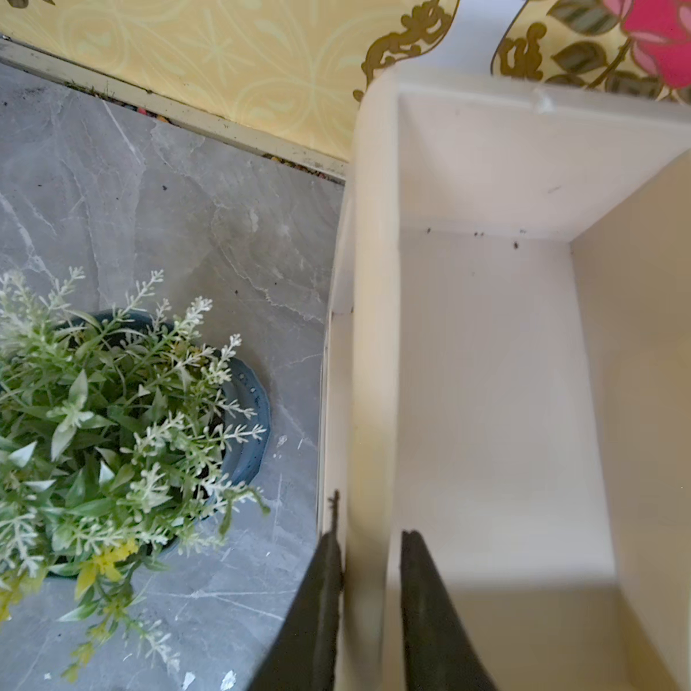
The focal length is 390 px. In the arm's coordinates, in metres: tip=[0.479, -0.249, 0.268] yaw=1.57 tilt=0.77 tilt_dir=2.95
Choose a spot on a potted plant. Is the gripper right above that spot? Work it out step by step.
Potted plant: pixel (92, 459)
Where the gripper would land: (367, 553)
Offset right in the picture ≈ -0.107 m
Offset up in the picture ≈ 0.020 m
Picture right, in the arm's axes = (cos(yaw), sin(yaw)) = (cos(1.57), sin(1.57)) = (0.001, 1.000)
Picture up, in the arm's axes = (-sin(yaw), cos(yaw)) = (-1.000, 0.001)
Move = offset right × picture right + offset up × picture up = -0.107 × (0.001, 1.000) + 0.020 × (-1.000, 0.001) = (-0.020, -0.107) m
Target = tip + move = (0.479, -0.249) + (-0.020, -0.107) = (0.459, -0.356) m
Length of the move = √((-0.020)² + (-0.107)²) = 0.109 m
Lined up (within 0.02 m)? 0.109 ≥ 0.02, so no
